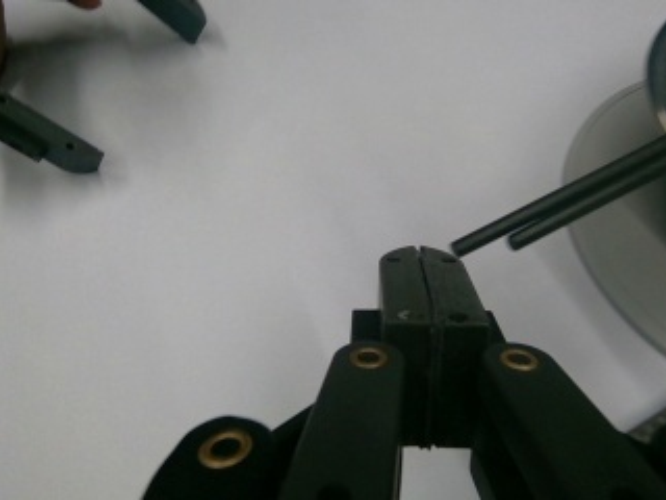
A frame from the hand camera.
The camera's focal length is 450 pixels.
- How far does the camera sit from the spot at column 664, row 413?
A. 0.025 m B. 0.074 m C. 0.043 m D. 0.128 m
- D
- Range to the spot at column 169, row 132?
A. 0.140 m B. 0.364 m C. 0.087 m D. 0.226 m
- D
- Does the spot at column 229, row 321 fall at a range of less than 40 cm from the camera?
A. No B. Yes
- B
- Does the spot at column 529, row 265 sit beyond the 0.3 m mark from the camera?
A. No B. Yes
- A
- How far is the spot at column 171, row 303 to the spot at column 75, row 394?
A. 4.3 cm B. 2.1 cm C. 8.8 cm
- A
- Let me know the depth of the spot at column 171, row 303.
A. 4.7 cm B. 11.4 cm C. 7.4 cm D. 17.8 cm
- D
